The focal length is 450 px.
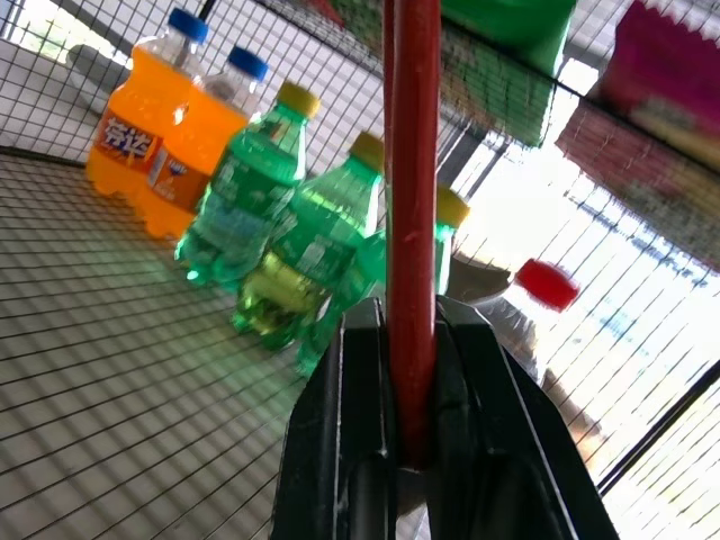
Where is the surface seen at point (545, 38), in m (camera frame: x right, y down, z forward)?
(0.058, -0.070, 0.134)

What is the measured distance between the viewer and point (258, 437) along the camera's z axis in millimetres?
224

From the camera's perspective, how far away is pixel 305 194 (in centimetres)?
28.6

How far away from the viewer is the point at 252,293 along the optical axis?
0.301m

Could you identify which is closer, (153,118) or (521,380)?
(521,380)

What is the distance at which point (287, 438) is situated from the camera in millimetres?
63

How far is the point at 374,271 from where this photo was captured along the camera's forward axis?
26.4 centimetres

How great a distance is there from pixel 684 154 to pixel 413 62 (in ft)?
0.338

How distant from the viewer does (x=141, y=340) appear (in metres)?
0.239

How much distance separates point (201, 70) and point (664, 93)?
0.329 metres

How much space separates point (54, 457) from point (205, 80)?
0.280 m

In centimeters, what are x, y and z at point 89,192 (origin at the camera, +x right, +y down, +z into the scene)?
(-21.3, -6.0, 35.3)

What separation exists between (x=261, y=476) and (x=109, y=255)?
0.598ft

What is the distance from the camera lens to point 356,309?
8.4cm

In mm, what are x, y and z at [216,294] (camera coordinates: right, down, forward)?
(-102, 19, 326)

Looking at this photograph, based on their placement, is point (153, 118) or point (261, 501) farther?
point (153, 118)

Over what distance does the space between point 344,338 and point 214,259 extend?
10.54 inches

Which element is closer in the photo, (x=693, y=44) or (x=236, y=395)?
(x=693, y=44)

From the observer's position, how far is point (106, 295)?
25.5cm

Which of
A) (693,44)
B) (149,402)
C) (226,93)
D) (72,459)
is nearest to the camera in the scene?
(693,44)

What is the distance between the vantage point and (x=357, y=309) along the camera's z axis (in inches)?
3.32

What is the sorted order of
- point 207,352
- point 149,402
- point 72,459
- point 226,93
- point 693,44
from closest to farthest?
point 693,44
point 72,459
point 149,402
point 207,352
point 226,93

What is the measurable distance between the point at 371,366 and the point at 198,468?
0.154 meters
